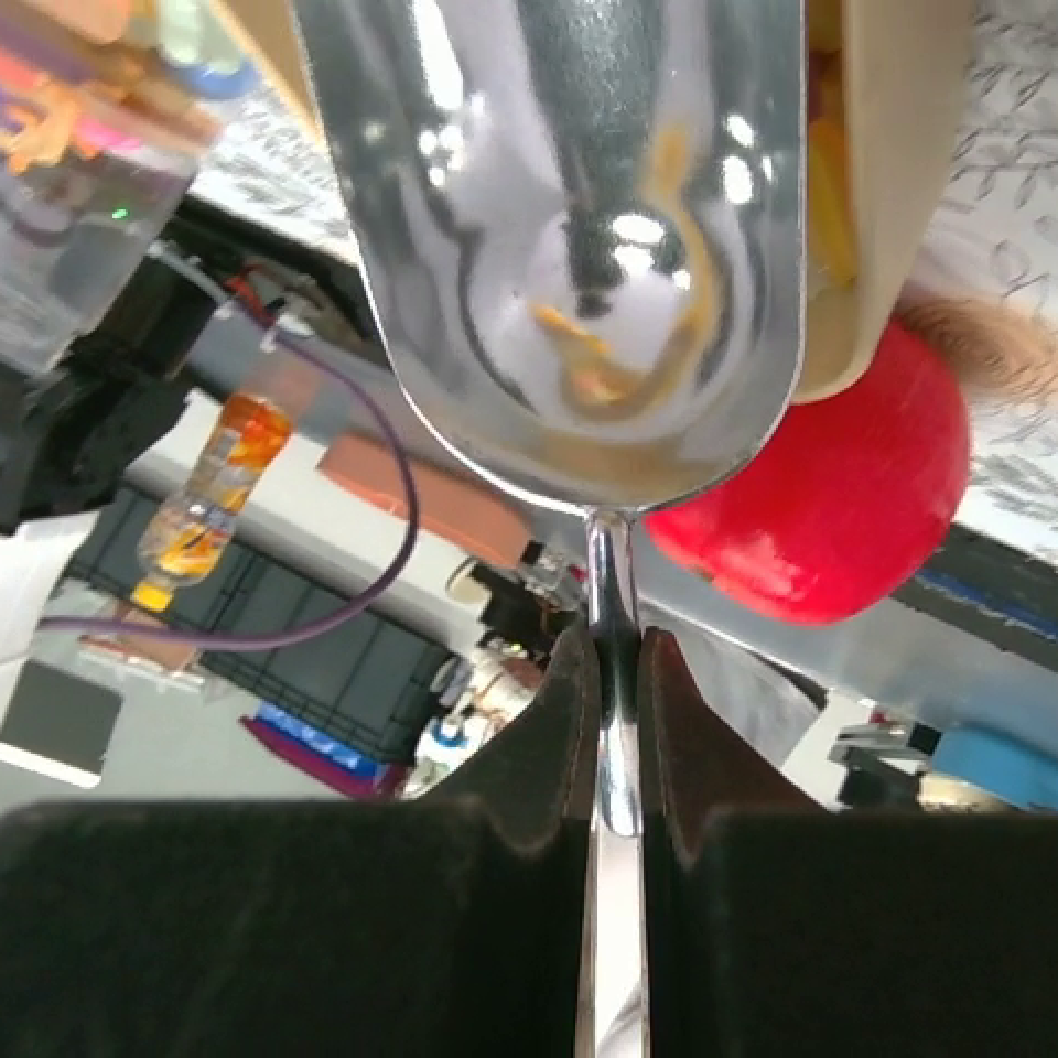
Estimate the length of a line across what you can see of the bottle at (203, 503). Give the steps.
Actual span ≈ 5.7 cm
Edge pixels: (179, 489), (234, 521)
Span in the image = √((234 - 179)² + (521 - 489)²) = 64 px
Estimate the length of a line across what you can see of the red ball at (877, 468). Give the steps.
Actual span ≈ 6.5 cm
Edge pixels: (723, 592), (962, 400)
Span in the image = √((962 - 723)² + (592 - 400)²) = 307 px
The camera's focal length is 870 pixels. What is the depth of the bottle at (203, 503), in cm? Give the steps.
Distance from the camera = focal length × actual span / span in the image = 870 × 5.7 / 64 = 77.5 cm
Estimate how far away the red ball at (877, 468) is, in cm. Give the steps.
Distance from the camera = focal length × actual span / span in the image = 870 × 6.5 / 307 = 18.4 cm
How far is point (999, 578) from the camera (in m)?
0.337
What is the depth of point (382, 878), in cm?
3.3
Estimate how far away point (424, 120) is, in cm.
9.6
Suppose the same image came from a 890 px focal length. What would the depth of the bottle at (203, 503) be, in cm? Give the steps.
Distance from the camera = focal length × actual span / span in the image = 890 × 5.7 / 64 = 79.3 cm
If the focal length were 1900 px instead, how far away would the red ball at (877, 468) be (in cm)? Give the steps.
Distance from the camera = focal length × actual span / span in the image = 1900 × 6.5 / 307 = 40.2 cm
